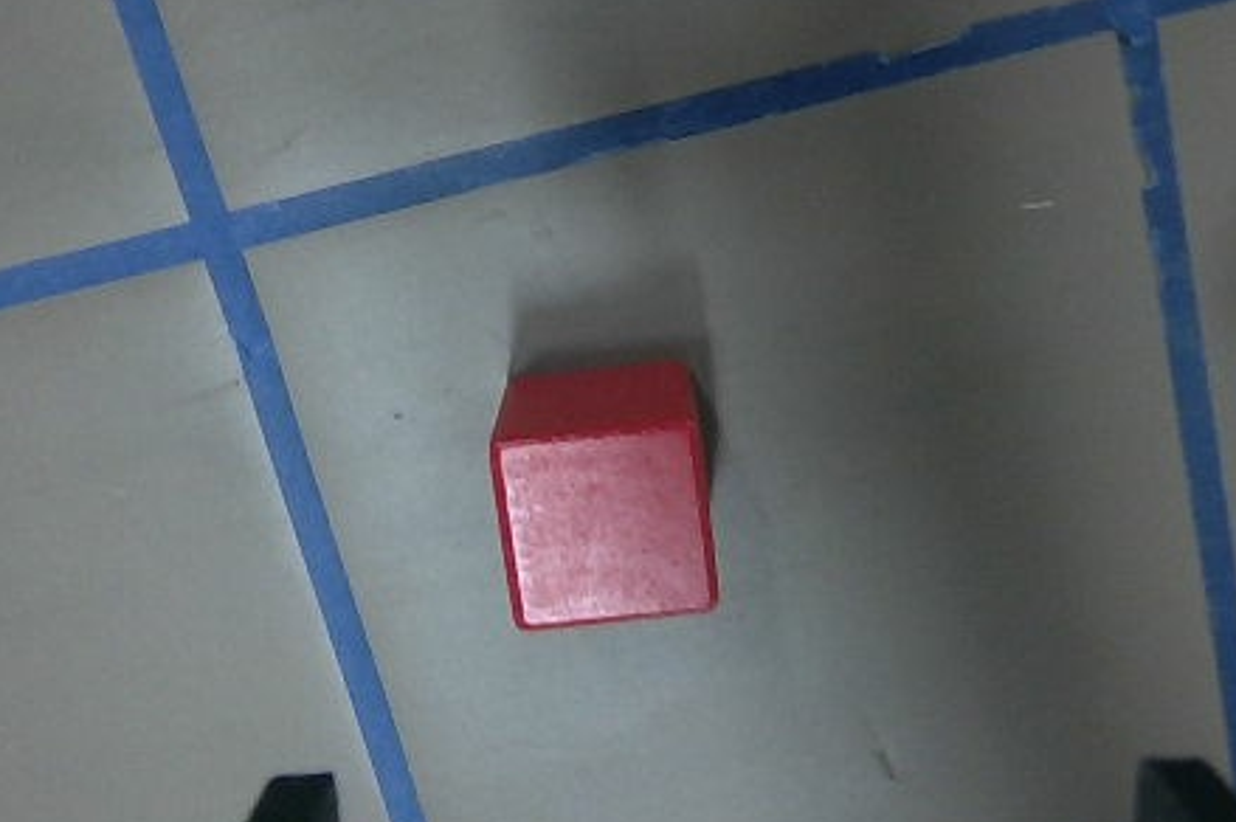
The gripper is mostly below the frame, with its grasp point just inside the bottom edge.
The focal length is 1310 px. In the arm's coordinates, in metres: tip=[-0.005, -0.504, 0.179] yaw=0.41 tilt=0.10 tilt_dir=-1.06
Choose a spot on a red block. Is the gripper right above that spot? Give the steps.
Red block: pixel (598, 454)
Going straight down, the gripper lands at: (679, 450)
Gap right in the image: about -0.018 m
Gap up in the image: about -0.001 m
Image right, in the arm's axes = (cos(yaw), sin(yaw)) = (cos(0.41), sin(0.41)) = (0.917, 0.399)
Image up, in the arm's axes = (-sin(yaw), cos(yaw)) = (-0.399, 0.917)
Move = gap right * image right + gap up * image up = -0.018 * (0.917, 0.399) + (-0.001) * (-0.399, 0.917) = (-0.016, -0.008) m
Goal = tip + move = (-0.005, -0.504) + (-0.016, -0.008) = (-0.021, -0.512) m
Length of the move = sqrt((-0.016)^2 + (-0.008)^2) = 0.018 m
Lined up (within 0.02 m)? 0.018 < 0.02, so yes
